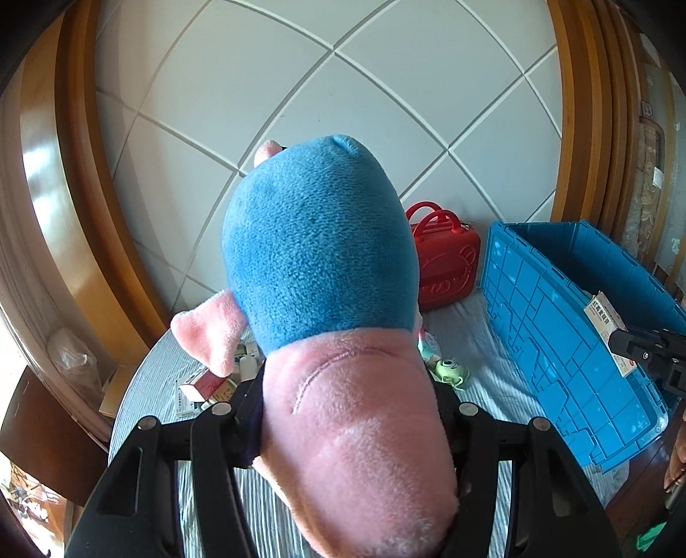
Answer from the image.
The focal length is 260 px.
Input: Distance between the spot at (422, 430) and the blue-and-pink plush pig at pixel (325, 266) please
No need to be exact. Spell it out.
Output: Six centimetres.
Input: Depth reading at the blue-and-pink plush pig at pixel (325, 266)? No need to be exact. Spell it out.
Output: Eight centimetres.
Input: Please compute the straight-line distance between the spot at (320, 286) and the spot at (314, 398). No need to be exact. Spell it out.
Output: Three centimetres.
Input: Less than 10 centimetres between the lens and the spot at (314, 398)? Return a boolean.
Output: True
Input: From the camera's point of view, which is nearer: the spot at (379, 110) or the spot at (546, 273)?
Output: The spot at (546, 273).
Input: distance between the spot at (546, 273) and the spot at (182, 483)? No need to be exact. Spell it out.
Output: Seventy-seven centimetres.
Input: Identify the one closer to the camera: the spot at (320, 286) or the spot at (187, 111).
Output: The spot at (320, 286).
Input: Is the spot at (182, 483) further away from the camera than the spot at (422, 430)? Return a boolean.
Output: True
